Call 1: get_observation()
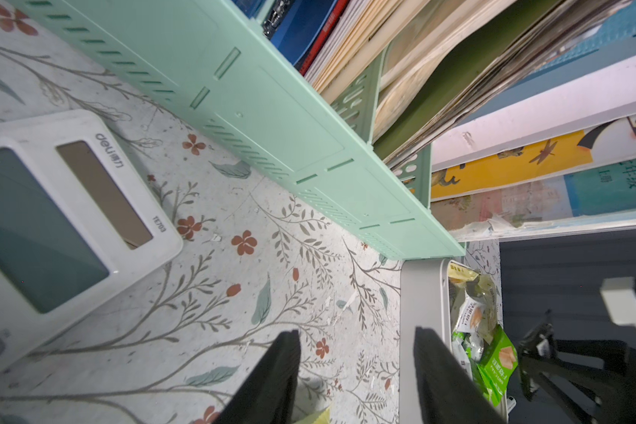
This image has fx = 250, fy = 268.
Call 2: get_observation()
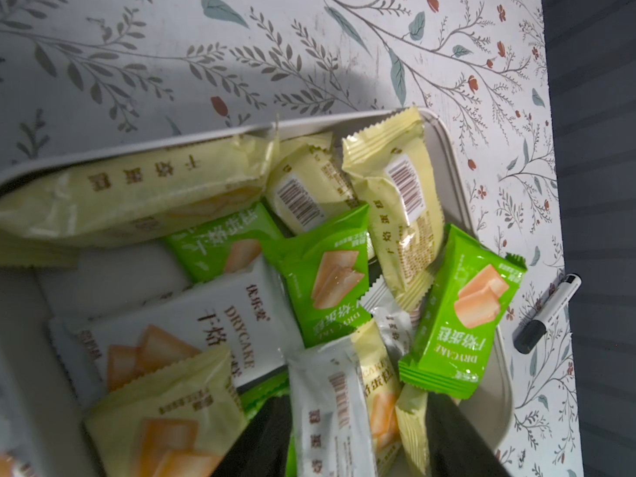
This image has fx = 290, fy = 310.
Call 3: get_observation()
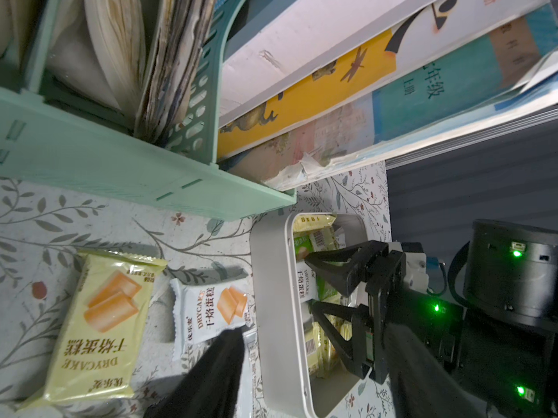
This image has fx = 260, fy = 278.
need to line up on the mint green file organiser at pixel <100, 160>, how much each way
You'd go 11 cm left and 4 cm up.
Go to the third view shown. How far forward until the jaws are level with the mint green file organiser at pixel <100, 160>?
Around 7 cm forward.
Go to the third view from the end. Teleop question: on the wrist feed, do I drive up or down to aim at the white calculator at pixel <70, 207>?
In the picture, up.
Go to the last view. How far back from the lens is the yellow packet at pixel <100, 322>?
16 cm from the camera.
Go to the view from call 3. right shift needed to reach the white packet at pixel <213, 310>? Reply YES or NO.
NO.
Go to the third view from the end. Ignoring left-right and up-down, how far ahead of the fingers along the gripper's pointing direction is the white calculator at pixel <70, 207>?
Close to 3 cm.
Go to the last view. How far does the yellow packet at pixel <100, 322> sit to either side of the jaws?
That's 13 cm left.
